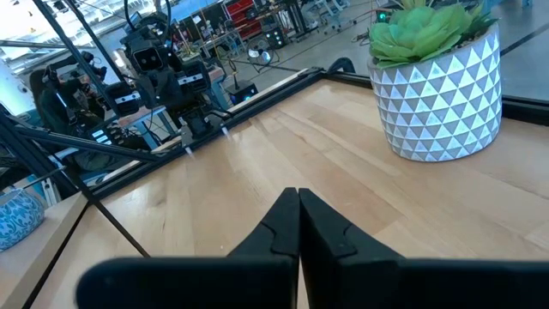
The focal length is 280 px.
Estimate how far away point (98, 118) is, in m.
1.979
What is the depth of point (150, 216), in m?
0.518
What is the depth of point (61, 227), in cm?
25.7
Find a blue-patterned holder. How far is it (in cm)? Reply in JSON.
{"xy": [21, 209], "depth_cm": 26.0}
